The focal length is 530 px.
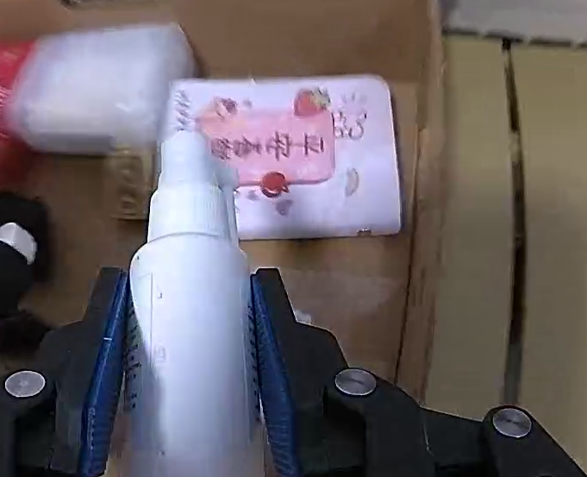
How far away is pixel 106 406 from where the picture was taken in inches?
3.35

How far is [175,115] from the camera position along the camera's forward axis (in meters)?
0.228

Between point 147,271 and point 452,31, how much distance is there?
0.234 m

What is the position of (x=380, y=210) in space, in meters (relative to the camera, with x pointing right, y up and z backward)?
(0.035, 0.011, -0.209)

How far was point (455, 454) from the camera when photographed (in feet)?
0.252

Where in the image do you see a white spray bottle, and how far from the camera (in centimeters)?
(190,338), 10.2 centimeters

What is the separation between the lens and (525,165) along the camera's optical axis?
0.755ft

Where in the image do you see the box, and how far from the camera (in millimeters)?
(302,10), 220 millimeters

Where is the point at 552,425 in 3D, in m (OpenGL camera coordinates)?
(0.102, -0.075, -0.180)

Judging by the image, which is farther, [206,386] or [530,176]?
[530,176]

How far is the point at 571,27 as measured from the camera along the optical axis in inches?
10.33

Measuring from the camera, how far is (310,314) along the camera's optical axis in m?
0.207

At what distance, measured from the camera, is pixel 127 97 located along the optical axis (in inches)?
8.76

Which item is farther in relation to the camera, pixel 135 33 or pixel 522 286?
pixel 135 33

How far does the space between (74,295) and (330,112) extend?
0.139 m

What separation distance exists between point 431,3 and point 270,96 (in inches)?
3.28

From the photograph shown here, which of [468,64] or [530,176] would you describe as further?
[468,64]

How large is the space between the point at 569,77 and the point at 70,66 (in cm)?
26.0

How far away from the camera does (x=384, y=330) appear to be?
200mm
